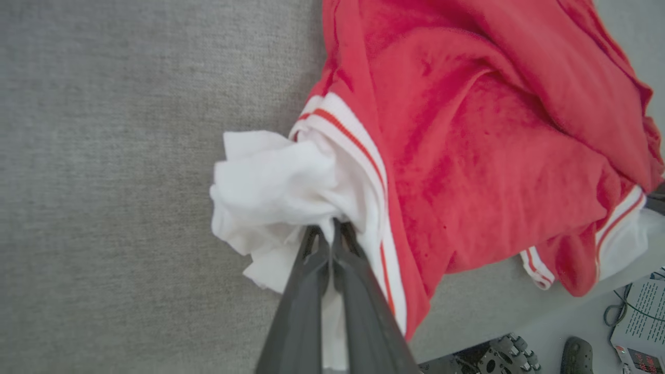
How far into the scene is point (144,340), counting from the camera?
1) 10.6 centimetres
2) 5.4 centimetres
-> 1)
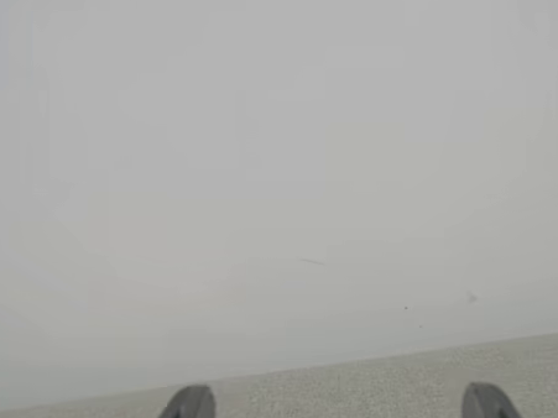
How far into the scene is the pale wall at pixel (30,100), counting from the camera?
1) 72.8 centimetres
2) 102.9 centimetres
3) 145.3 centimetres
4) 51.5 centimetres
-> 4)
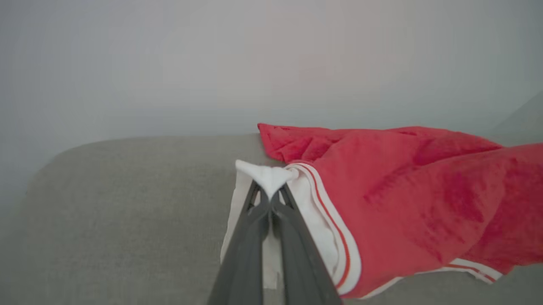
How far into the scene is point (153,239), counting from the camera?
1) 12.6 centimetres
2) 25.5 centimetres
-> 2)
